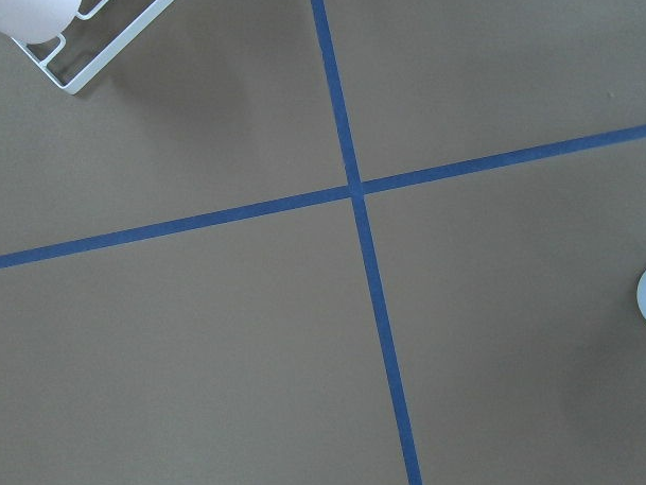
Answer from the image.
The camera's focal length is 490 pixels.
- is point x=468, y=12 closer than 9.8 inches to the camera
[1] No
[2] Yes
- [1]
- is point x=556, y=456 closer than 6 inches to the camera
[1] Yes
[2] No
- [2]
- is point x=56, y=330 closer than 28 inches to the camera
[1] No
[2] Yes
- [2]
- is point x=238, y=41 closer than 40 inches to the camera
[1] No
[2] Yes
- [2]
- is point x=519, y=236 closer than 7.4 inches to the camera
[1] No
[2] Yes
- [1]
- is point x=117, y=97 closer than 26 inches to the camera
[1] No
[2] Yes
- [2]
